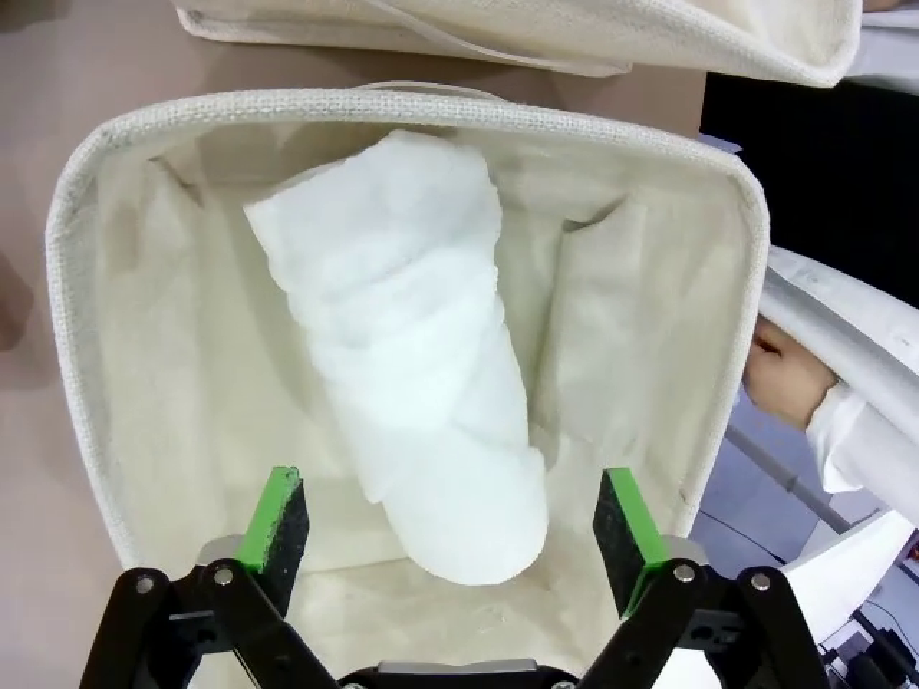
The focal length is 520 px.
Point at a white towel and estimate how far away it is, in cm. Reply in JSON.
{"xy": [418, 346], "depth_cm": 16.9}
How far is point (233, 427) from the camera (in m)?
0.245
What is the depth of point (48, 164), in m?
0.167
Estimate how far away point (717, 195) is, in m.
0.170
